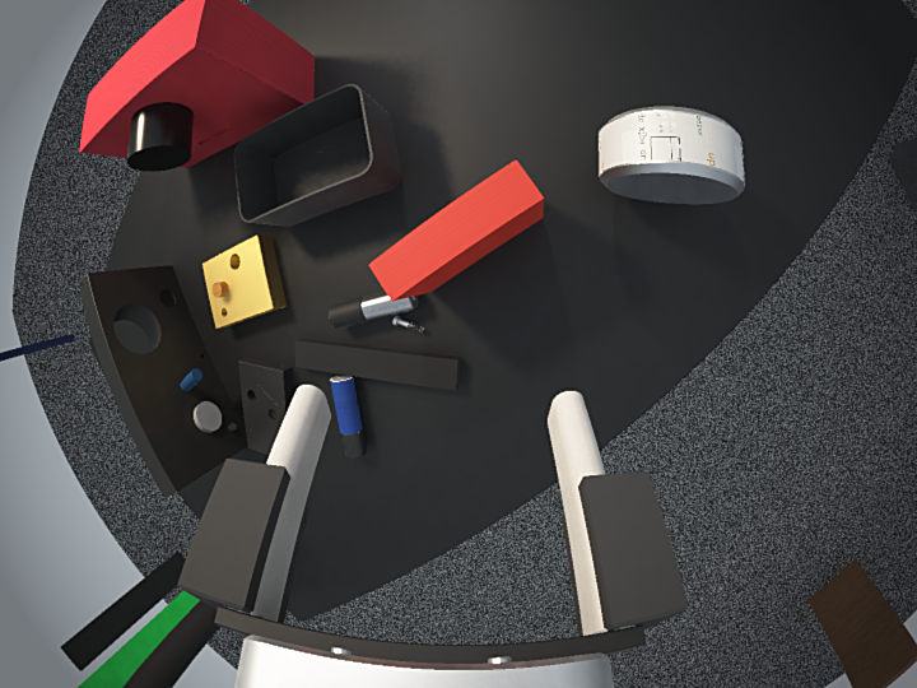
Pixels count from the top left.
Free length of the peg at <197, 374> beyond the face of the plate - 3 centimeters
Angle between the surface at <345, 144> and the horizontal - 0 deg
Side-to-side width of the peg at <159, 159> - 5 centimeters
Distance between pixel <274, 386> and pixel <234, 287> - 9 centimeters
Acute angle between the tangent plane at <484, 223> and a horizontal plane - 0 deg
